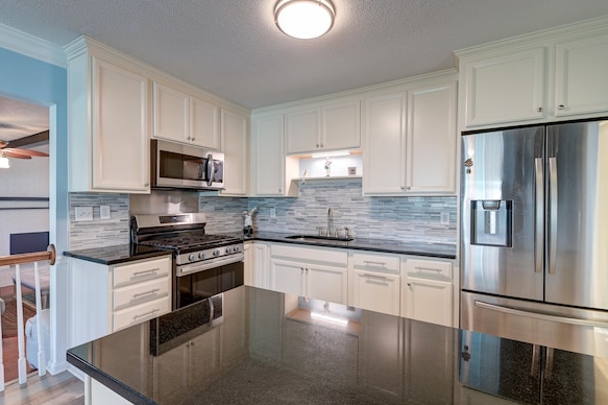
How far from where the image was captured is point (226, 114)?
11.0 ft

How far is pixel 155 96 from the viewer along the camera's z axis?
260cm

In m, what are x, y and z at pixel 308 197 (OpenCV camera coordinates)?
(0.05, -0.06, 3.68)

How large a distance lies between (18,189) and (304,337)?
288 inches

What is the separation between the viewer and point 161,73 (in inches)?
103

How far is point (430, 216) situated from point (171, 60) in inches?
104

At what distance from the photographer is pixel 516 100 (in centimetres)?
207

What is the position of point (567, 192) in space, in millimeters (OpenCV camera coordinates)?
(1585, -61, 1863)

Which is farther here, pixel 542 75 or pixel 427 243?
pixel 427 243

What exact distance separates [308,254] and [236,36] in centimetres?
194

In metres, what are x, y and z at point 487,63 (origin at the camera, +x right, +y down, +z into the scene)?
(1.30, -0.99, 2.18)

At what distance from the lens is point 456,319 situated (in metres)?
2.33

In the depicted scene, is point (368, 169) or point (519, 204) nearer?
point (519, 204)

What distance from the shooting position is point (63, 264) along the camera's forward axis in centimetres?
232

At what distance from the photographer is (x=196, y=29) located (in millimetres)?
1961

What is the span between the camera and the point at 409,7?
174cm

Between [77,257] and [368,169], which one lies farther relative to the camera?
[368,169]

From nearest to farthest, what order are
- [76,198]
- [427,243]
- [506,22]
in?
[506,22] < [76,198] < [427,243]

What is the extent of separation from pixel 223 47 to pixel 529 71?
2089 millimetres

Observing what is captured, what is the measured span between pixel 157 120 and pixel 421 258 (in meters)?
2.47

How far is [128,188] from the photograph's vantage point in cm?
243

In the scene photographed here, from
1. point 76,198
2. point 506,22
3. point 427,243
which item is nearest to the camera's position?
point 506,22

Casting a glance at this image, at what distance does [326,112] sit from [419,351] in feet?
8.89
